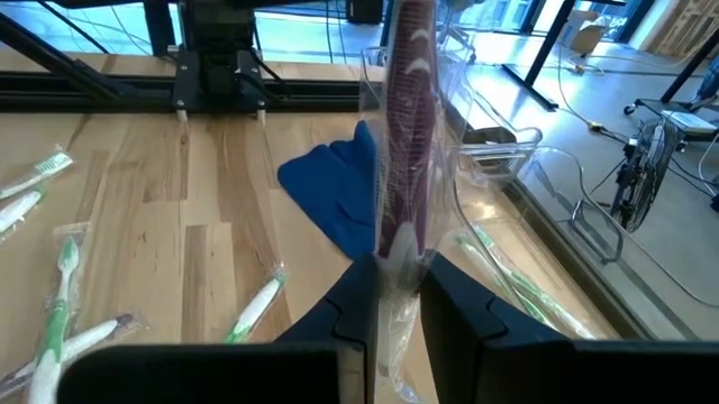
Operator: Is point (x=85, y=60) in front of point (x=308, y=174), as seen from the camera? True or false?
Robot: False
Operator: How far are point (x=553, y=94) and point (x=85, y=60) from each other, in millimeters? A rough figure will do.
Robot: About 3486 millimeters
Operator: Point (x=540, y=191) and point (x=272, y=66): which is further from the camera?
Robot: Point (x=272, y=66)
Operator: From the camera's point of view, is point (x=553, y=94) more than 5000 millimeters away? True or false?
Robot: False
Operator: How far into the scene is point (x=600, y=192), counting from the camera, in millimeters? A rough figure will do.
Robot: About 2240 millimeters
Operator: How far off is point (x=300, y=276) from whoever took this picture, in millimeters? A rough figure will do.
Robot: About 349 millimeters
